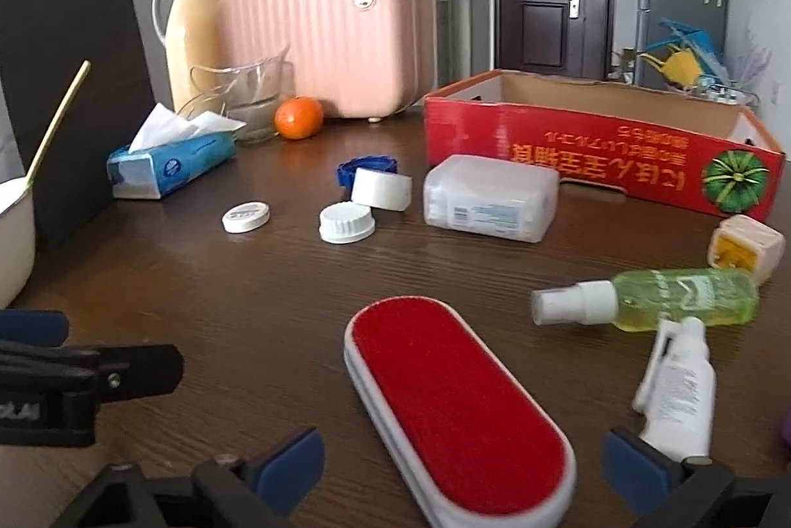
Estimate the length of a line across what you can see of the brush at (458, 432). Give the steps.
Actual size ≈ 5.4 cm
Endpoints: (397, 468), (528, 392)
Size in pixels = sqrt((528 - 397)^2 + (468 - 392)^2) = 151 px
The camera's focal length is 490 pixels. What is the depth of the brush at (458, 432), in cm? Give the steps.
Depth = focal length * actual size / size in pixels = 490 * 5.4 / 151 = 17.5 cm
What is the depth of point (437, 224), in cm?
33.3
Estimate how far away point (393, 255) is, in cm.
31.2
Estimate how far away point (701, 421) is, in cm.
16.4
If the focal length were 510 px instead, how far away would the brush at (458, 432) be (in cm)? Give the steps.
Depth = focal length * actual size / size in pixels = 510 * 5.4 / 151 = 18.2 cm
